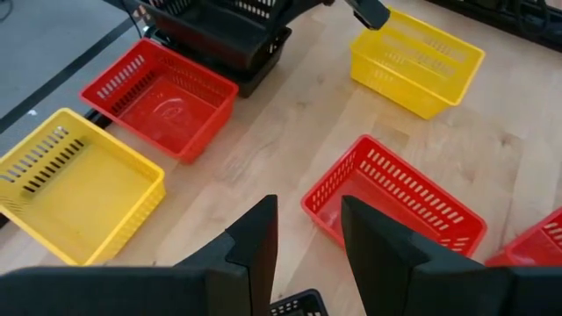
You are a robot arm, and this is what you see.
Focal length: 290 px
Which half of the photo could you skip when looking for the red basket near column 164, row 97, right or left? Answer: right
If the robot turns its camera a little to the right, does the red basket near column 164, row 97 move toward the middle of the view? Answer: no
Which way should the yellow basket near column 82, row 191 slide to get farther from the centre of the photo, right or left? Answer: left
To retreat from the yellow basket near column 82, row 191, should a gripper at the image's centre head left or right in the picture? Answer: right
